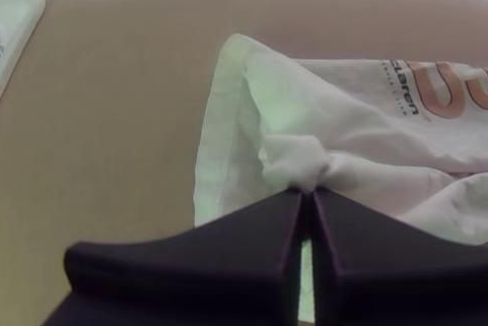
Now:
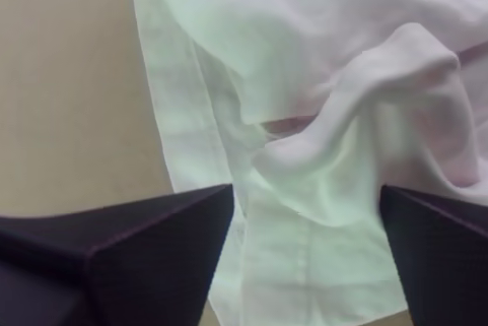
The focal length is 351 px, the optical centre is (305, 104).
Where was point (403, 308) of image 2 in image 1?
out of view
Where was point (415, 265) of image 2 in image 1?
on the gripper
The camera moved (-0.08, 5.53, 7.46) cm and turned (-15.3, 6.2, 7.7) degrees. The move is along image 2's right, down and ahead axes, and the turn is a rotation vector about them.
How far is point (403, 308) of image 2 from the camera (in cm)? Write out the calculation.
Same point in image 1: out of view, so can't triangulate
Depth ≈ 14.4 cm
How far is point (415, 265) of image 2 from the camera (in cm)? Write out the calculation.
Same point in image 1: it moves with the camera, so can't triangulate
Depth ≈ 8.2 cm
